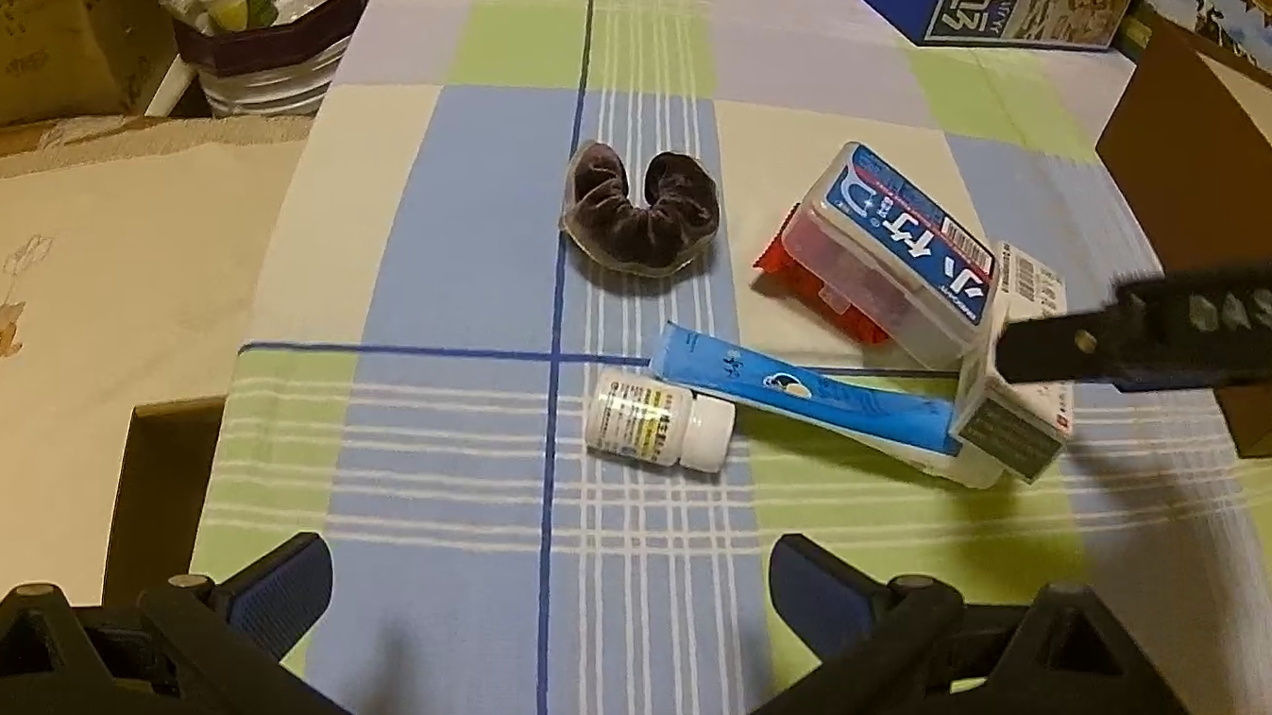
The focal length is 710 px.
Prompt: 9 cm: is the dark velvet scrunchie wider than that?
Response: No

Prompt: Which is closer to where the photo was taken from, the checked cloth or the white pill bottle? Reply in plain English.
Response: Of the white pill bottle and the checked cloth, the one nearer the lens is the white pill bottle.

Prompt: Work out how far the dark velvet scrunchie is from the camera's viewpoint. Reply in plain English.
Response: The distance between the lens and the dark velvet scrunchie is 25.8 cm.

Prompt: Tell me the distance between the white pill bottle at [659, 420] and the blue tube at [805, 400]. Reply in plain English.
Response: The distance of the white pill bottle from the blue tube is about 5.3 cm.

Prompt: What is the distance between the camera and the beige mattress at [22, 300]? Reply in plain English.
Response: Measured from the camera, the beige mattress is 62.8 cm away.

